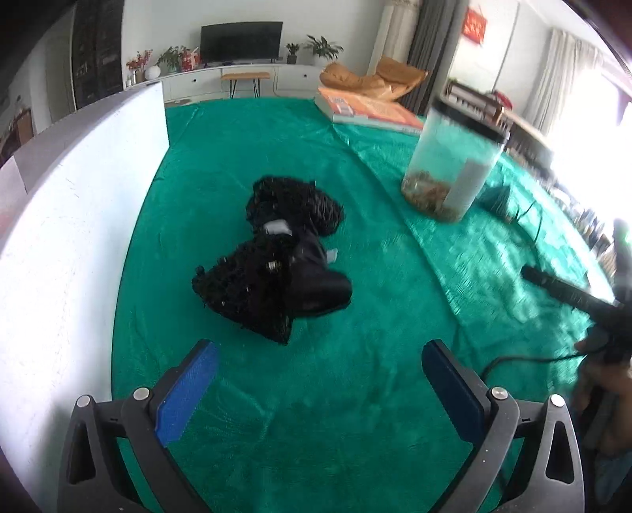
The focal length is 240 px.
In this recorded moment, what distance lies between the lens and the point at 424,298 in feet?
0.540

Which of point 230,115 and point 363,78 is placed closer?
point 230,115

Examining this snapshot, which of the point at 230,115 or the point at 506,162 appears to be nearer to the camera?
the point at 230,115

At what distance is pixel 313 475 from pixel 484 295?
189 mm

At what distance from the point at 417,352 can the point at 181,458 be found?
5.94 inches

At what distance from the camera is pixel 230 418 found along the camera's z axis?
101 millimetres

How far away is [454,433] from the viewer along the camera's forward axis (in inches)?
4.20

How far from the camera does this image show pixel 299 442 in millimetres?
99

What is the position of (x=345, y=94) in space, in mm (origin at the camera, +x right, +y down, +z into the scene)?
(55, -369, 412)

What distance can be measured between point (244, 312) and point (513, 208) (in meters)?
0.429

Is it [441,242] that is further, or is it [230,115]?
[230,115]

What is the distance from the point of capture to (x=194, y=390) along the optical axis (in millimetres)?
78

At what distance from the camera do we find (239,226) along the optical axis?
181 millimetres

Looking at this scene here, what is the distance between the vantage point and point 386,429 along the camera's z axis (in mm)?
108

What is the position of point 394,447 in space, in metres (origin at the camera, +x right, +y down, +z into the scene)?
(0.040, 0.096, 0.102)

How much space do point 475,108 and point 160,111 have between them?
7.873 feet

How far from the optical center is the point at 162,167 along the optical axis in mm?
220

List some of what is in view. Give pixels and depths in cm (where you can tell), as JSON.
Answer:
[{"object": "green tablecloth", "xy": [237, 166], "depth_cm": 23.3}, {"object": "orange book", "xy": [367, 113], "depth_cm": 36.6}, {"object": "black lid", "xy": [470, 121], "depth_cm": 14.6}, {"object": "white board", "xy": [79, 205]}]
